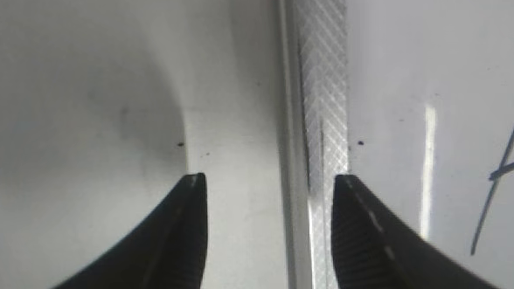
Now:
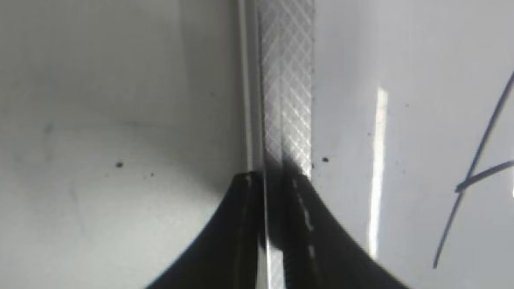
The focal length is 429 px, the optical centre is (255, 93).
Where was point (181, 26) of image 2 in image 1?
[231, 25]
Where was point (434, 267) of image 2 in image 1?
[471, 253]
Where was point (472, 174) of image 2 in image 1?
[505, 163]
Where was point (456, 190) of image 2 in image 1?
[490, 178]
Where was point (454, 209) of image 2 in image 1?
[489, 198]
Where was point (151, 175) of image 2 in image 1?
[206, 155]
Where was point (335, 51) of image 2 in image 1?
[366, 45]
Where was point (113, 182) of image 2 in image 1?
[174, 161]
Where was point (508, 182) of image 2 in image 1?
out of view
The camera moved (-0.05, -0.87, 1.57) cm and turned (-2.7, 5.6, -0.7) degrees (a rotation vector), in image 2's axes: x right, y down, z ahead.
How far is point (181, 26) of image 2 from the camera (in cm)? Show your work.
Match in image 1: (231, 25)
Lens distortion: small
With the camera's turn undone = (231, 25) rotated by (2.7, -5.6, 0.7) degrees = (189, 3)
Shift in y = 3 - 26 = -23 px
Pixels from centre = 3 - 93 = -90 px
Depth = (focal length · move down - pixels from centre · move ahead) / shift = (429 · (-0.87) - (-90) · 1.57) / (-23) = (-373.23 - (-141.3)) / (-23) = -231.93 / (-23) = 10.1 cm
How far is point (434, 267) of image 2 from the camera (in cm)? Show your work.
Match in image 1: (471, 253)
Lens distortion: small
With the camera's turn undone = (471, 253) rotated by (2.7, -5.6, 0.7) degrees = (416, 226)
Shift in y = 226 - 267 = -41 px
Pixels from centre = 226 - 93 = 133 px
Depth = (focal length · move down - pixels from centre · move ahead) / shift = (429 · (-0.87) - 133 · 1.57) / (-41) = (-373.23 - 208.81) / (-41) = -582.04 / (-41) = 14.2 cm
